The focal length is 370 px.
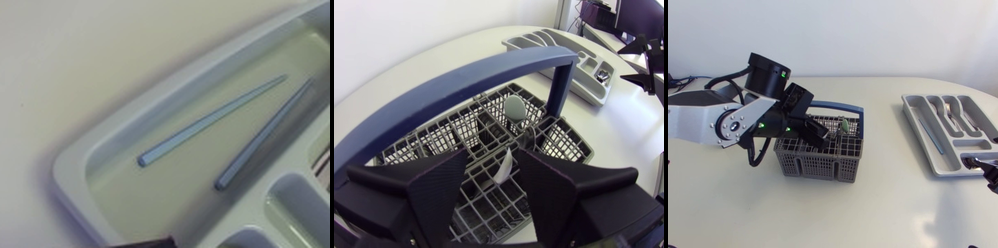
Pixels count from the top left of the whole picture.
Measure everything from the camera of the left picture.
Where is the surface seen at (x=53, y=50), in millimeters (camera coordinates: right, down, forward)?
(-83, -53, 260)

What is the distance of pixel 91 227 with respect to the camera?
178 millimetres

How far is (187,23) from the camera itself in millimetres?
328

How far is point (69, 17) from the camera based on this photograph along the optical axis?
0.923 ft

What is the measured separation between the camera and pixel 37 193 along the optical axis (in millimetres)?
207

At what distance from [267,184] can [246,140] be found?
0.240 feet

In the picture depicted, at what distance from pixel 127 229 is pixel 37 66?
125 mm

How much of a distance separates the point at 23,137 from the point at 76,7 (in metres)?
0.120

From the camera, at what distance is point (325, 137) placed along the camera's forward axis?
316 mm

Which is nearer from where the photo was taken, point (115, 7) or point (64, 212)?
point (64, 212)

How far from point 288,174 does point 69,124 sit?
14.3cm

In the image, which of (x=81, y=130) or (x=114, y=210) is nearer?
(x=114, y=210)

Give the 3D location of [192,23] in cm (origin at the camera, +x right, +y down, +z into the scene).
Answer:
(2.2, -9.0, 32.9)

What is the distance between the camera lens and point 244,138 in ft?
0.926

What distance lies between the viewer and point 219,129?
27.8 centimetres

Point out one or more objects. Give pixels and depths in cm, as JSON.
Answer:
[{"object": "tray", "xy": [127, 193], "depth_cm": 22.5}]

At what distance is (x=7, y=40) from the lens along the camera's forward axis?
24.9 cm

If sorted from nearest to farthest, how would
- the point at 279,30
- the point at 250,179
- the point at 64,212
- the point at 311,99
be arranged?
1. the point at 64,212
2. the point at 250,179
3. the point at 279,30
4. the point at 311,99
